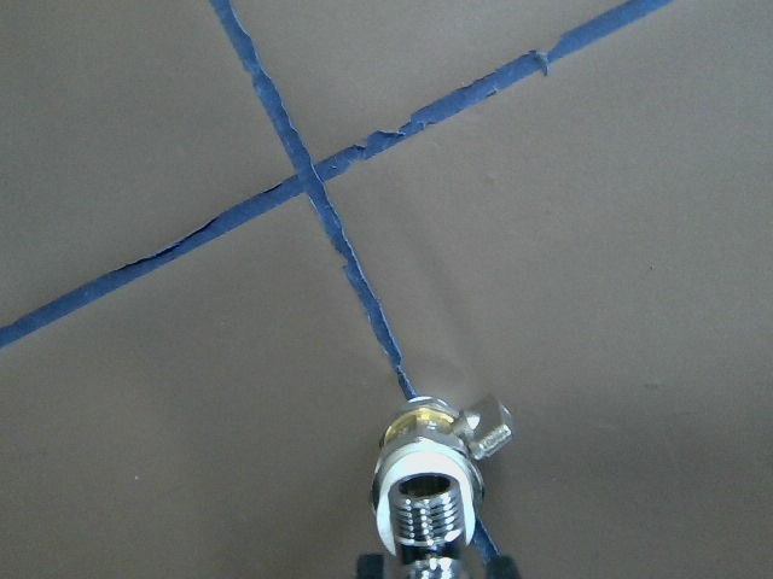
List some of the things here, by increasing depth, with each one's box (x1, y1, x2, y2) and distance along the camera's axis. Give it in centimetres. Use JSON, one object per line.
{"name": "metal valve fitting", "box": [371, 396, 513, 577], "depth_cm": 21.0}
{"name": "blue tape", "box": [0, 0, 672, 349], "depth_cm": 27.4}
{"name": "blue tape", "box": [211, 0, 417, 398], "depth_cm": 28.2}

